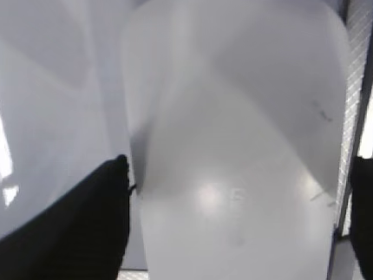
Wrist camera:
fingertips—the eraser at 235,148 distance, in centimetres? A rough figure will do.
1 cm.

